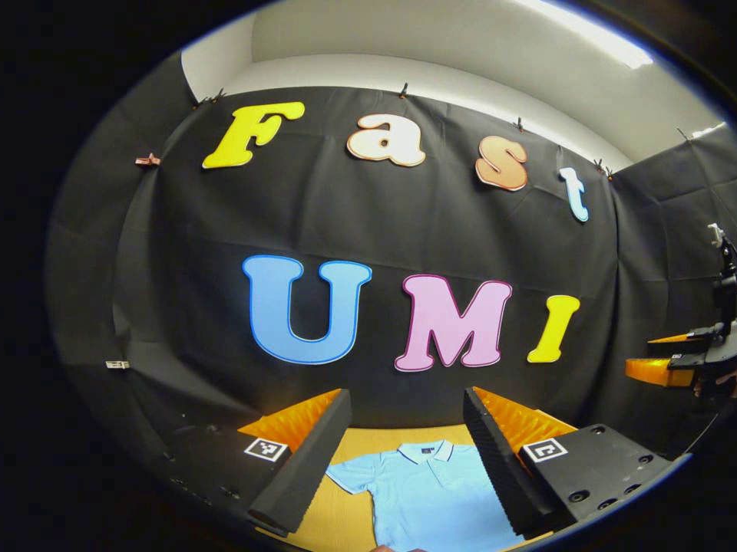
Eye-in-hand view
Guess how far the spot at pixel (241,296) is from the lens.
Around 61.1 cm
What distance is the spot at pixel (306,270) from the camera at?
Around 62.0 cm
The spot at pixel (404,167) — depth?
Around 67.0 cm
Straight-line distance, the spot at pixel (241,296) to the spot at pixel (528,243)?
Around 87.3 cm
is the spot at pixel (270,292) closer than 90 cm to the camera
Yep
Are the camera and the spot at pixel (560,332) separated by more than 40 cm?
Yep
